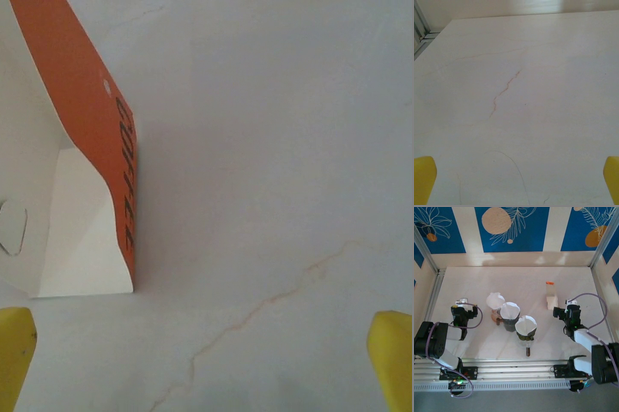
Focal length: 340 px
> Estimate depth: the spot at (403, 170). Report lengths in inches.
8 inches.
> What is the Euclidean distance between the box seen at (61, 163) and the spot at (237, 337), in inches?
6 inches.
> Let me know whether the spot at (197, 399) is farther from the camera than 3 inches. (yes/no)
Yes.
